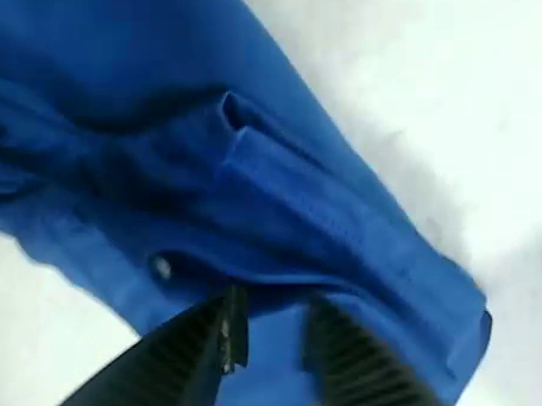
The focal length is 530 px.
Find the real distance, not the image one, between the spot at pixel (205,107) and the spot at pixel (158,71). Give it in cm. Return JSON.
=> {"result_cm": 1.7}
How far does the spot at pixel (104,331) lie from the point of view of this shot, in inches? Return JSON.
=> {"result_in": 7.6}
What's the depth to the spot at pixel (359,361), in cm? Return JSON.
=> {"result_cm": 10.4}
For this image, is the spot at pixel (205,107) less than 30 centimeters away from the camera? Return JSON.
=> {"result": true}
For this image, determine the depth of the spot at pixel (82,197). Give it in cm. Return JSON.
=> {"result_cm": 16.4}
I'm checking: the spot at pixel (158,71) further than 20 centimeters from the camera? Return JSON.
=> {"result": false}
